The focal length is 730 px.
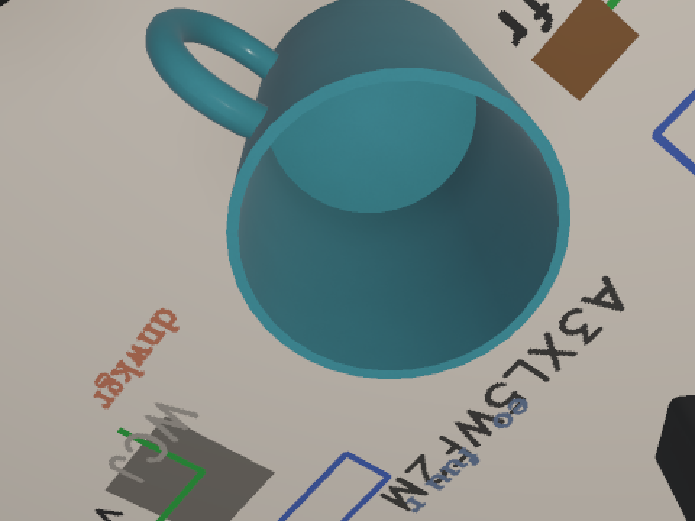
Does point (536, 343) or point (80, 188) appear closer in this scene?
point (80, 188)

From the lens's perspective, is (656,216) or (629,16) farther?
(656,216)

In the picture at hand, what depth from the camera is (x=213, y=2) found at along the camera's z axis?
262 millimetres

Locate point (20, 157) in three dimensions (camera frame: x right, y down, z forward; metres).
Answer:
(-0.127, -0.040, 0.286)

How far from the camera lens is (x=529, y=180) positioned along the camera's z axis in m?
0.210

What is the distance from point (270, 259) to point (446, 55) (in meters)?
0.078

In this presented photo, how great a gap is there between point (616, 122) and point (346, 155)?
0.108 m

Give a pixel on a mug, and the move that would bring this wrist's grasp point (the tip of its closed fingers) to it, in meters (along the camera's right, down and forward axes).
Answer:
[377,185], offset (0.021, -0.054, 0.191)

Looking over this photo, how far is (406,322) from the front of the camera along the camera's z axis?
0.738 feet

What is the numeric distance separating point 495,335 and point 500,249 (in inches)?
1.37

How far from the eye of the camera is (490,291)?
216 mm

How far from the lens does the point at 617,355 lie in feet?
1.122

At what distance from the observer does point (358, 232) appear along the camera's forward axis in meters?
0.281

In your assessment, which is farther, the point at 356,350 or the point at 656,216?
the point at 656,216

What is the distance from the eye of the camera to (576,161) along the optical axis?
0.295m

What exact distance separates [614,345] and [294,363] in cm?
15.0

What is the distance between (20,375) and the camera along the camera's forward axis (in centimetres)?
33.4

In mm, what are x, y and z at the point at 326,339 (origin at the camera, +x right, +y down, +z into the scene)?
(-6, 23, 209)
